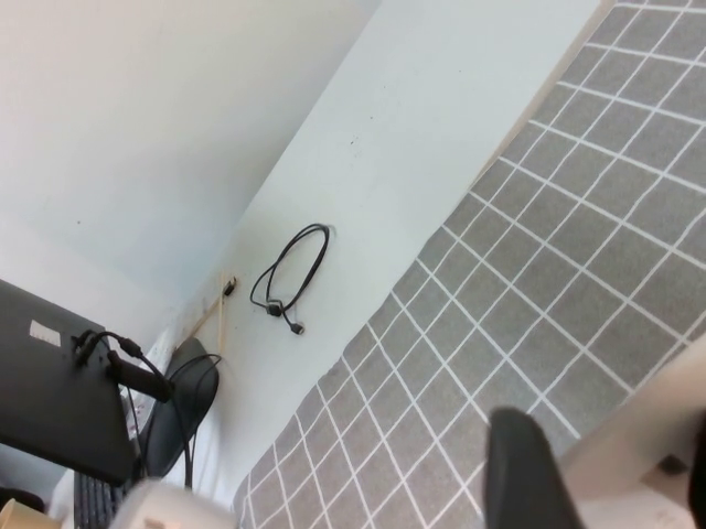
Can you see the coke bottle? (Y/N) N
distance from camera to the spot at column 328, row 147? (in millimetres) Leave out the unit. 893
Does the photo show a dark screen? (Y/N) Y
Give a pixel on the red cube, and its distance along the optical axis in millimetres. Not in view
